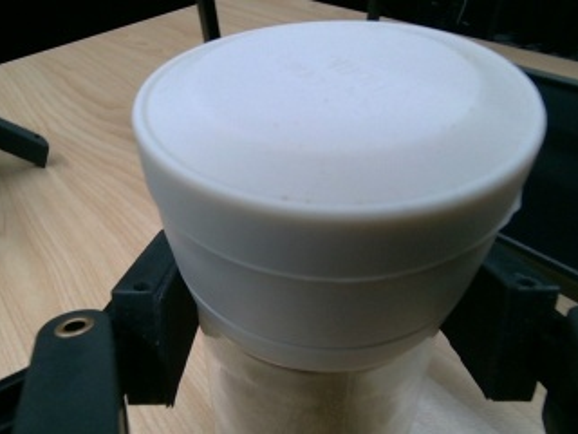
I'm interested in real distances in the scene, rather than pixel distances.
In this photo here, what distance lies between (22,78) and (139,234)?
32.3cm

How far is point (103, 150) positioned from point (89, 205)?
0.069 meters

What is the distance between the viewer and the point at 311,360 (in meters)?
0.067

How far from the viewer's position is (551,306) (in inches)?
2.76

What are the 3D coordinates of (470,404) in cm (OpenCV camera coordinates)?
(7.6, 7.8, 16.5)

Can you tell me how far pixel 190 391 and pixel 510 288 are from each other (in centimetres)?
14.8

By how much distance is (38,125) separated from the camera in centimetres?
35.4

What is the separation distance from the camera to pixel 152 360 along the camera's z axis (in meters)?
0.071

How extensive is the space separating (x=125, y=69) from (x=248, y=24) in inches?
6.79

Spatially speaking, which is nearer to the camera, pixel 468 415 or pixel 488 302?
pixel 488 302

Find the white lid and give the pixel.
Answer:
(340, 118)

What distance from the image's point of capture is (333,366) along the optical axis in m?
0.068

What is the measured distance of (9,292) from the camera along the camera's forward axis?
0.712 feet

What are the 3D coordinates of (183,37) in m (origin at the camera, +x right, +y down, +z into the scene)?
(-0.140, -0.238, 0.513)

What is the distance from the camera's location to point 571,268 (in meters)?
0.198

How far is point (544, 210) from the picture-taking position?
22.0cm

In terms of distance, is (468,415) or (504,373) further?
(468,415)

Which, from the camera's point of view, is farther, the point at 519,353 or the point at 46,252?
the point at 46,252
